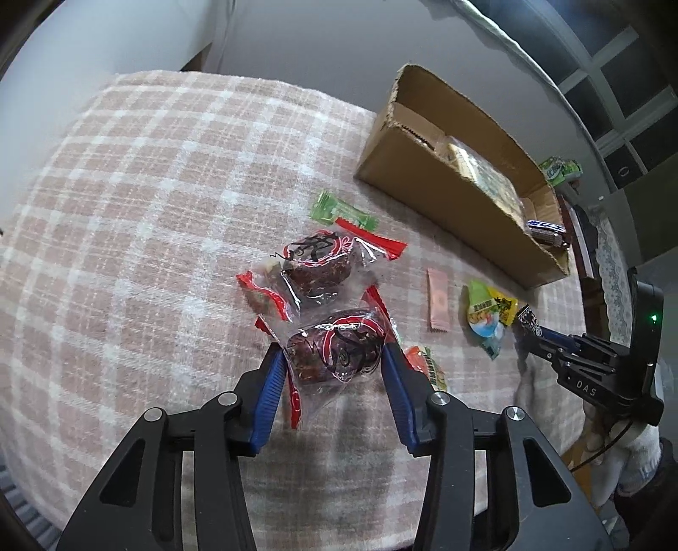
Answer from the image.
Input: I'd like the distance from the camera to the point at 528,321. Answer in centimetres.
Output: 21.1 centimetres
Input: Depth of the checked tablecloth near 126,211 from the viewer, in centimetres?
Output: 13.0 centimetres
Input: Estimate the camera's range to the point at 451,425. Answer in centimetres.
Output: 6.2 centimetres
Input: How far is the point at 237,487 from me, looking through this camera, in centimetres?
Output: 4.6 centimetres
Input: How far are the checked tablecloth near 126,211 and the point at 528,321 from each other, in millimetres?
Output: 358 millimetres
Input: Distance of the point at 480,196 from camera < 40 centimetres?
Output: Yes
